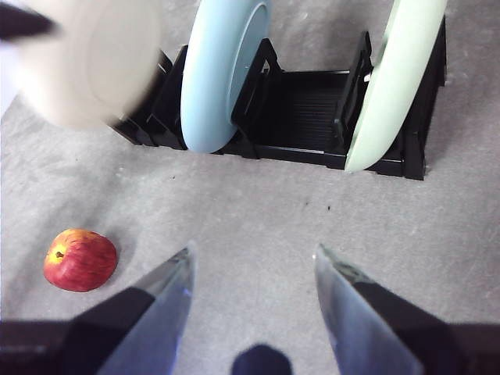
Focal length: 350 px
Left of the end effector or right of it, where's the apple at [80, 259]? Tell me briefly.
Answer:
Left for the apple at [80, 259].
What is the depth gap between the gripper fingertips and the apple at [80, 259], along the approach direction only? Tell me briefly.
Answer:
About 0.218 metres, forward only.
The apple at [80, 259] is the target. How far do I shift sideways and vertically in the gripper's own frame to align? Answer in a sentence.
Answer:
The gripper should go 0.192 metres to the left and 0.143 metres down.
